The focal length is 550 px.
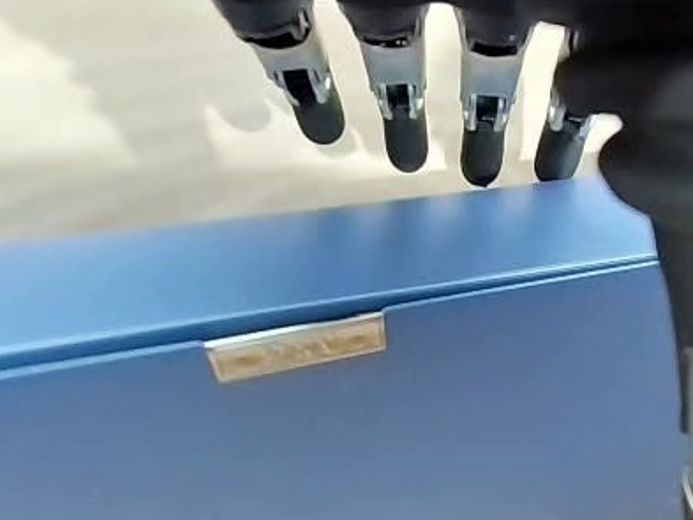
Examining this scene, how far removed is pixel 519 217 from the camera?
13.0 cm

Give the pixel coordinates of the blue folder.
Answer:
(256, 468)

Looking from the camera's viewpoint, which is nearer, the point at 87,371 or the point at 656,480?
the point at 87,371

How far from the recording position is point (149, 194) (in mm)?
213

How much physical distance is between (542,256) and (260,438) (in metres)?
0.073

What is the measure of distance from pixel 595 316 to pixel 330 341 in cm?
6.0

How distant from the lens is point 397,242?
0.409ft

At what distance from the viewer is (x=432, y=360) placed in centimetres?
11.6

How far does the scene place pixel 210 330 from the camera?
105mm

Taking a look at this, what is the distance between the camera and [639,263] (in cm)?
11.2

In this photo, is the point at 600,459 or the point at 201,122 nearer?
the point at 600,459

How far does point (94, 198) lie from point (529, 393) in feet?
0.534

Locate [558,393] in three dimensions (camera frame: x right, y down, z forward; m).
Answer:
(0.052, 0.033, 0.128)

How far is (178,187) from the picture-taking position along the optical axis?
21.3 cm

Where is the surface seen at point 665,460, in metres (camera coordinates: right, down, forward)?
(0.102, 0.065, 0.158)

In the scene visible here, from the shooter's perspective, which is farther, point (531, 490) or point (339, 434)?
point (531, 490)

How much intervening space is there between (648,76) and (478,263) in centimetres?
6.8

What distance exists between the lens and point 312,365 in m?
0.112
